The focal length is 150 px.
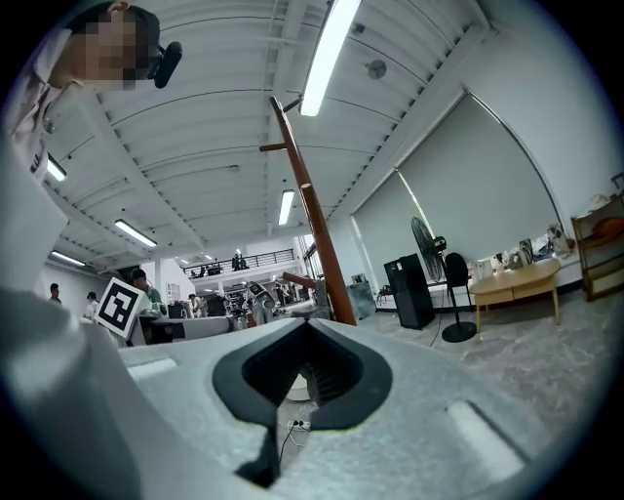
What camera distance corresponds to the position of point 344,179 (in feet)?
9.492

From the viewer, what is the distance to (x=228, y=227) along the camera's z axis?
3382 mm

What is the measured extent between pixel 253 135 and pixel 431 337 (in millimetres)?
3308

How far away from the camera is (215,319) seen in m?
0.169

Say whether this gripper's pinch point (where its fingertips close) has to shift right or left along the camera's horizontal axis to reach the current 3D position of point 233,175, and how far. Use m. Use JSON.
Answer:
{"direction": "left", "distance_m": 1.198}

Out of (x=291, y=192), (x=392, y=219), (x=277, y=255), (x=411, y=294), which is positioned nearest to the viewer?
(x=411, y=294)

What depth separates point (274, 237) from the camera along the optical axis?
4072 millimetres

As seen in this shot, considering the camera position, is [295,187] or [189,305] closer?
[295,187]

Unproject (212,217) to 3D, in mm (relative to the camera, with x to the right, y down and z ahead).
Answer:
(-2127, -652, 2814)

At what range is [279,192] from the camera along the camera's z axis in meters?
2.747

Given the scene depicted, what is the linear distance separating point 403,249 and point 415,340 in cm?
166.6

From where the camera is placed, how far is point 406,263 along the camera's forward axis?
187.6 centimetres

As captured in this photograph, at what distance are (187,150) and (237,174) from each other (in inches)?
31.93

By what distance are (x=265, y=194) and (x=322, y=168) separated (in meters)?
1.185

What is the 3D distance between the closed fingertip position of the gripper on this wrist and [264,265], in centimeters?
454.5

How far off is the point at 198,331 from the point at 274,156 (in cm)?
217.6

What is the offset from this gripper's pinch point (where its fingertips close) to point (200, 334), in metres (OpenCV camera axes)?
(-0.133, 0.058, 0.039)

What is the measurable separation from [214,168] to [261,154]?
0.733m

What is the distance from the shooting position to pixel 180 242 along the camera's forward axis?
10.500 ft

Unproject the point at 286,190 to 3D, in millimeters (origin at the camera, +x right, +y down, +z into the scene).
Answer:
(-399, -929, 2316)

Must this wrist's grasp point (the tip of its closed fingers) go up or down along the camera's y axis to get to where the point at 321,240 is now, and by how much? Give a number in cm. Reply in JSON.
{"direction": "up", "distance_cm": 6.6}

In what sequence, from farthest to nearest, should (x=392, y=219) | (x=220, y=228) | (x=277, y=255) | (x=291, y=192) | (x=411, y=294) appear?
1. (x=277, y=255)
2. (x=220, y=228)
3. (x=392, y=219)
4. (x=291, y=192)
5. (x=411, y=294)

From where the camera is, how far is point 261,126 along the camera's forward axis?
1.444 m

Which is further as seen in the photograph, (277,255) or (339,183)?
(277,255)

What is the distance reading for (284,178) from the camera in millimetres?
2432

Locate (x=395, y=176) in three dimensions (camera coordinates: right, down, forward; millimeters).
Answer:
(1608, -1348, 2410)

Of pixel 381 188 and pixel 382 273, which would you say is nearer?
pixel 381 188
